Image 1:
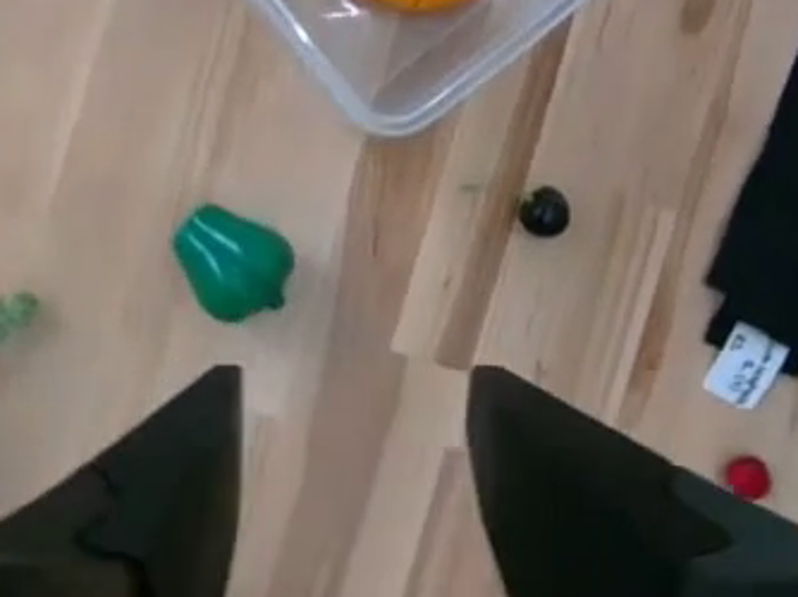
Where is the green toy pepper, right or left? left
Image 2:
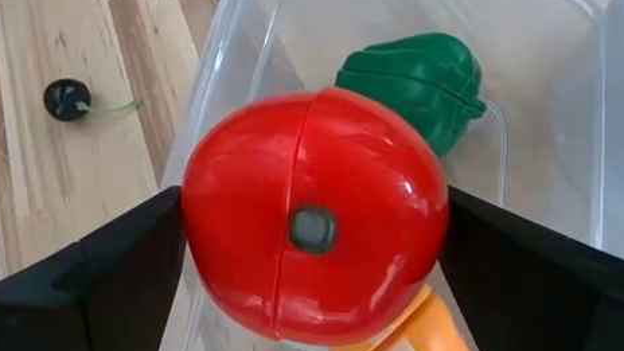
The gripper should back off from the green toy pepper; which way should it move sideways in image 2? left
